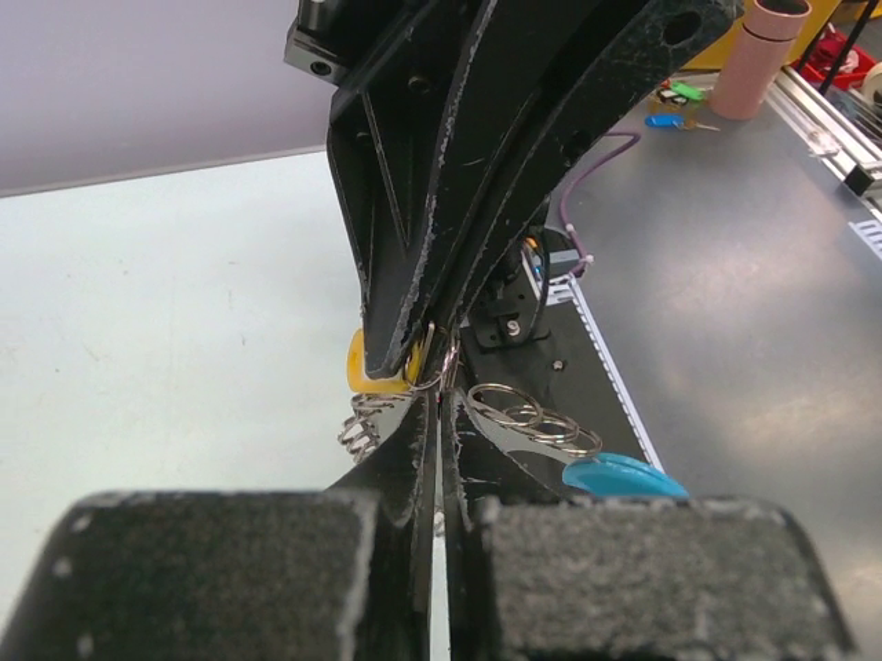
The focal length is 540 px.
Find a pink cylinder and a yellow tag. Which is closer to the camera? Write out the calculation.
Pink cylinder: pixel (773, 24), depth ≈ 61.8 cm
Yellow tag: pixel (360, 384), depth ≈ 17.0 cm
Compare the depths: 17.0 < 61.8
Answer: yellow tag
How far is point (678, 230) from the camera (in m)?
0.599
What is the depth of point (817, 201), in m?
0.629
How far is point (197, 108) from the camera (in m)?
0.662
